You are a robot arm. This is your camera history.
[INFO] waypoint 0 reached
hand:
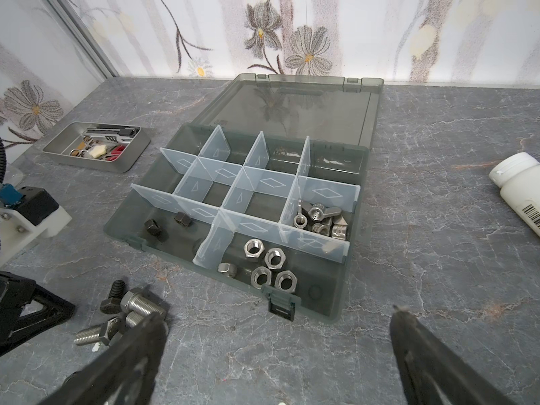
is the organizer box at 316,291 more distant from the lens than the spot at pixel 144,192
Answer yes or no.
no
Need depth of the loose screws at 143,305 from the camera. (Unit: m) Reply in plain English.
About 0.267 metres.
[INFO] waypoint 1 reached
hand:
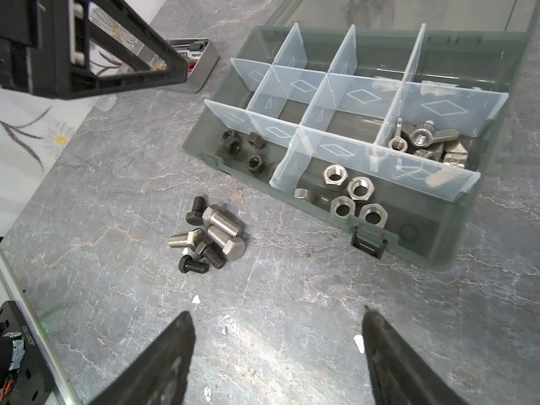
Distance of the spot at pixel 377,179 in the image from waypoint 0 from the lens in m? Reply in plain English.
0.317 metres or so.
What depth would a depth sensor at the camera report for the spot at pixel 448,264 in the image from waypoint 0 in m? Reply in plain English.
The camera is 0.245 metres from the spot at pixel 448,264 in the image from waypoint 0.
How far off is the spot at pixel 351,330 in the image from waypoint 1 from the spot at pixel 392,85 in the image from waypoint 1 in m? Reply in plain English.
Roughly 0.209 metres in a straight line.
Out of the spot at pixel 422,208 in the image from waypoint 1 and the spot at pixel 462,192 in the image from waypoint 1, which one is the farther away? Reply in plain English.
The spot at pixel 422,208 in the image from waypoint 1 is farther.
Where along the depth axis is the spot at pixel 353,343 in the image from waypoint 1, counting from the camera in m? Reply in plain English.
Its depth is about 0.199 metres.
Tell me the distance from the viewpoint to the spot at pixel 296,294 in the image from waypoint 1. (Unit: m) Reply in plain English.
0.230 metres from the camera.
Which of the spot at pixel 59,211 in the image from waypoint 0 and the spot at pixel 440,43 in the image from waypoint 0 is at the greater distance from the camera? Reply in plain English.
That's the spot at pixel 440,43 in the image from waypoint 0.
